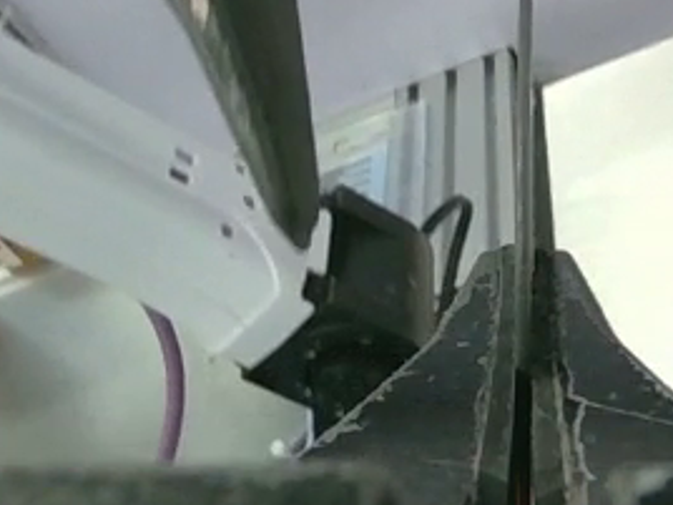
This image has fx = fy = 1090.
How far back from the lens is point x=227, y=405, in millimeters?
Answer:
662 millimeters or so.
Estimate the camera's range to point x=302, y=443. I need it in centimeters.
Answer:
Its depth is about 61.0 centimeters.
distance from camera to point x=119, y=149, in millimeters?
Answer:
Estimated at 400 millimeters.
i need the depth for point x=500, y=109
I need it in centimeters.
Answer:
Somewhere near 69.8 centimeters.
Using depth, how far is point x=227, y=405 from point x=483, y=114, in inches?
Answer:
Somewhere around 9.5 inches.
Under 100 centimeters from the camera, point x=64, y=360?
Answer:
Yes.
